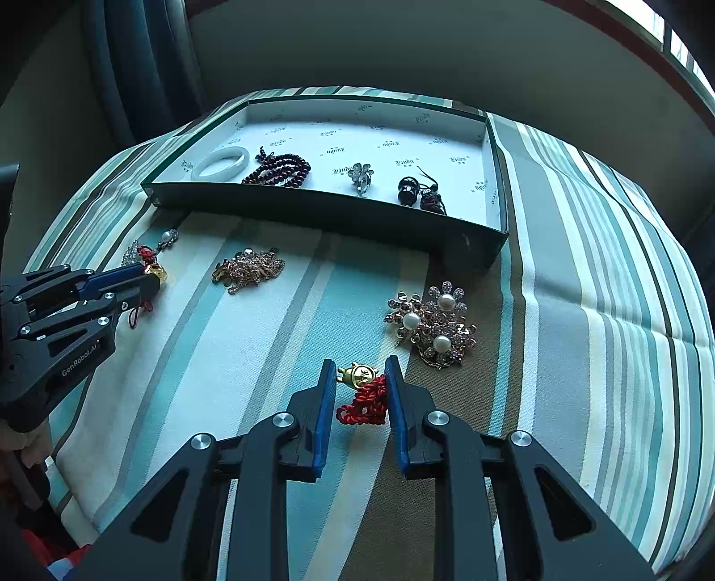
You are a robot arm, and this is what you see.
> Depth reading at pixel (308, 114)?
around 0.294 metres
> For this image, determine the depth of pixel (457, 175).
around 0.225 metres
> What's the depth of pixel (429, 134) in this frame?
around 0.270 metres
> If I drew a straight line from pixel (308, 114) to pixel (356, 326), how long would it be?
around 0.304 metres
